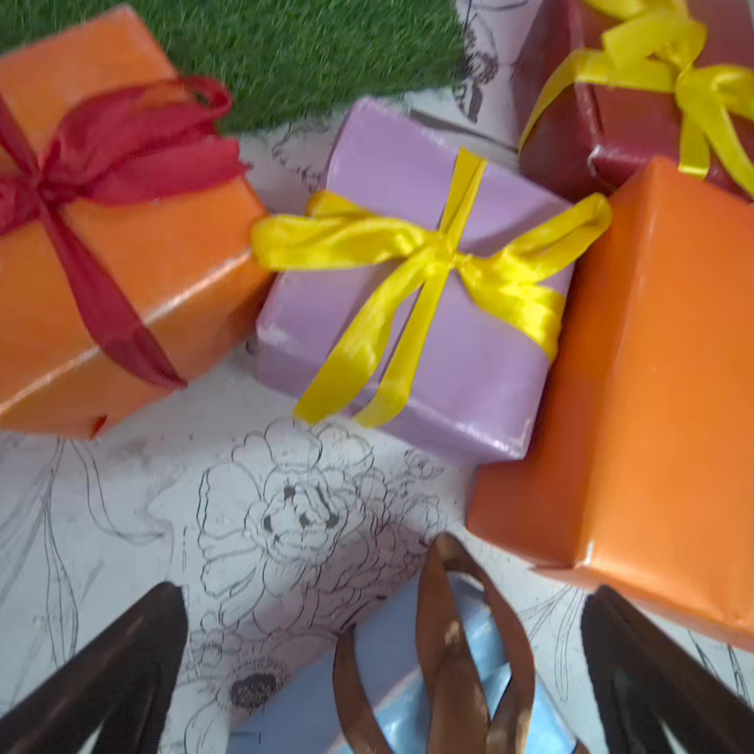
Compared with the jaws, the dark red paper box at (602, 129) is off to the right.
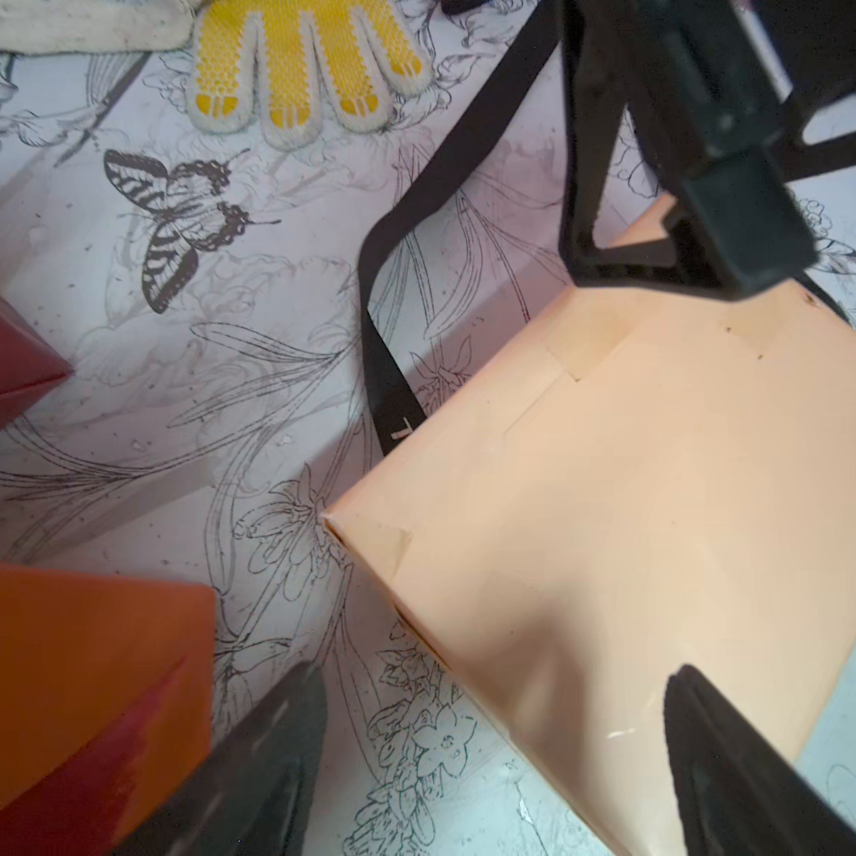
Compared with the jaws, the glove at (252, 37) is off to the left.
